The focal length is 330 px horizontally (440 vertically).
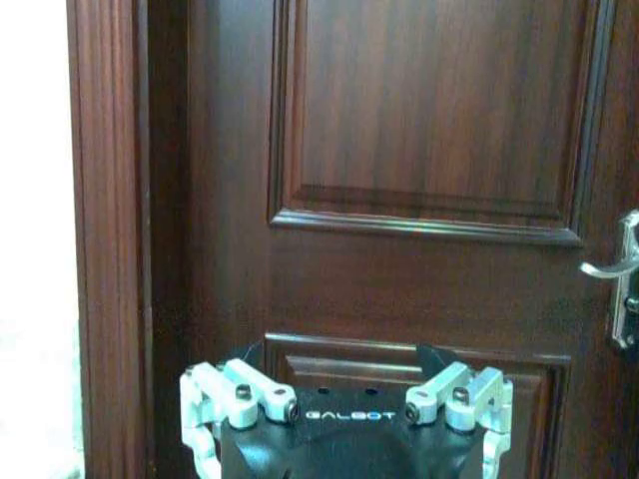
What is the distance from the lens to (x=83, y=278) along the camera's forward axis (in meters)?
0.33

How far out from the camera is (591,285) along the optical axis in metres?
0.43

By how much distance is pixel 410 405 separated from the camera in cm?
12.9

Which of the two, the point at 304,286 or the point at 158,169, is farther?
the point at 304,286

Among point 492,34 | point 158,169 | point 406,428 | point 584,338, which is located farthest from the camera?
point 584,338

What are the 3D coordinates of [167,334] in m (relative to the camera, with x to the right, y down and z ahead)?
(-0.180, 0.079, 0.375)

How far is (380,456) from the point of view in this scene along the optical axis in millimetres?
116

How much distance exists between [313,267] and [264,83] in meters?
0.19

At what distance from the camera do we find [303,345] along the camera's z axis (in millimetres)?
444

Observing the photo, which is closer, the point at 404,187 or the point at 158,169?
the point at 158,169

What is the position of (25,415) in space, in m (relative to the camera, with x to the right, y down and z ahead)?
(-0.337, 0.146, 0.367)

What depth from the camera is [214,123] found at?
0.41 m

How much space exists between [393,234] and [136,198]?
0.983 feet

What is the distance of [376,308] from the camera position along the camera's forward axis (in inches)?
17.32

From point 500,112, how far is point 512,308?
7.76 inches

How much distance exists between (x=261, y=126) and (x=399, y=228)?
0.20 meters

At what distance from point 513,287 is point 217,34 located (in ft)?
1.50

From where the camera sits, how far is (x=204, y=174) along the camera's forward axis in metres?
0.42

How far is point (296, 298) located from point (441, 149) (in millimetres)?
239

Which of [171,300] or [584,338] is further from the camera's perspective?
[584,338]

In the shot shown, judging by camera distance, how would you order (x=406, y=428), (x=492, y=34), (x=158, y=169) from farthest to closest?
(x=492, y=34) → (x=158, y=169) → (x=406, y=428)

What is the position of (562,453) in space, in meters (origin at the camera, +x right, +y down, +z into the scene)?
(0.343, 0.225, 0.460)

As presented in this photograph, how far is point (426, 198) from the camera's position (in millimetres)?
421
